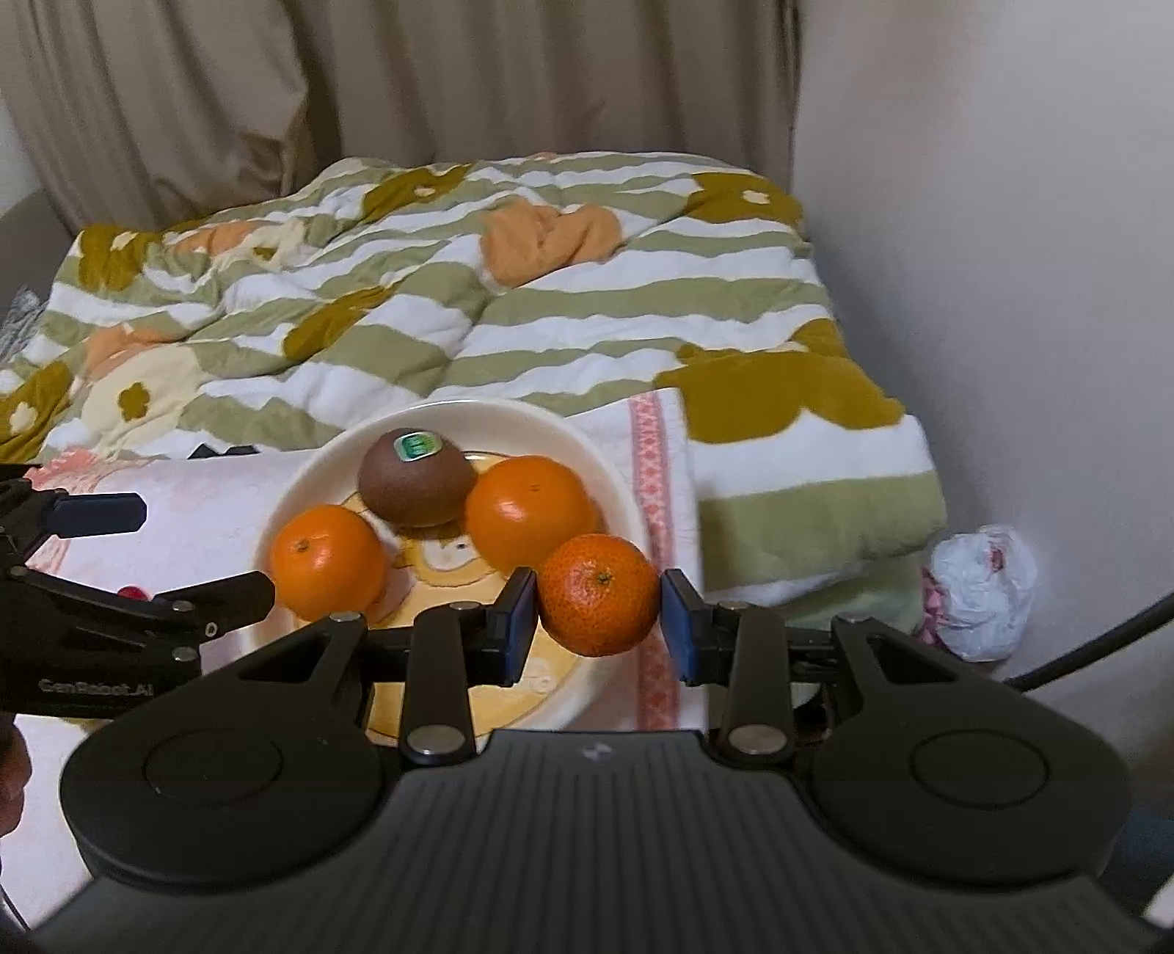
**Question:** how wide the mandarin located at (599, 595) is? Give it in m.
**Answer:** 0.029 m

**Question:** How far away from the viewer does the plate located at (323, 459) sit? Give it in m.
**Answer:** 0.280 m

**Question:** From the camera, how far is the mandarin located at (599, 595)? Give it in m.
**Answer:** 0.126 m

